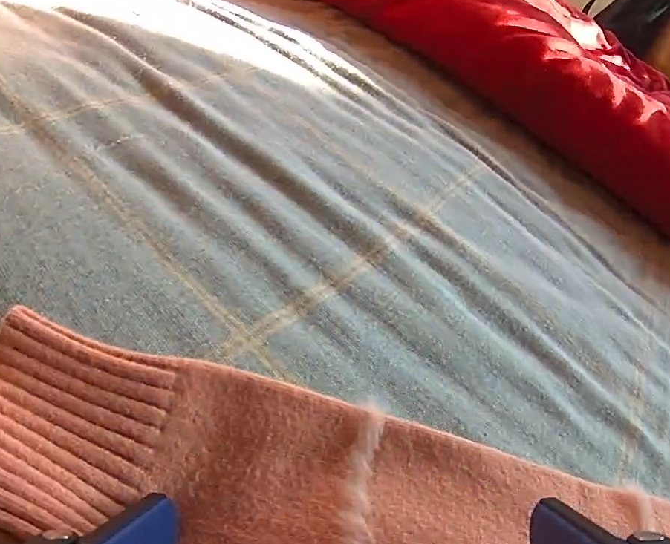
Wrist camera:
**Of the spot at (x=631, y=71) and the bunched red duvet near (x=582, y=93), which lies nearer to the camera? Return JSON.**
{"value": "bunched red duvet near (x=582, y=93)"}

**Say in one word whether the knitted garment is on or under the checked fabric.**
On

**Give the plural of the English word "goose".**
Geese

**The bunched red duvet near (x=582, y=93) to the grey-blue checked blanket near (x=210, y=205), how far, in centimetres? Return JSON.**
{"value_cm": 39.4}

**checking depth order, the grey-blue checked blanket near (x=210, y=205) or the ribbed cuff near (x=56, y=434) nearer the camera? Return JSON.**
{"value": "ribbed cuff"}

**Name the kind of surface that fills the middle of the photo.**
A wrinkled, checked fabric sheet

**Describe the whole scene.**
A salmon-pink knitted garment lies along the bottom of the view, on wrinkled grey-blue fabric with pale yellowish lines crossing it. A bunched red cloth lies at the upper right, and bright light falls across the top of the fabric. Two dark blue gripper tips show at the bottom edge.

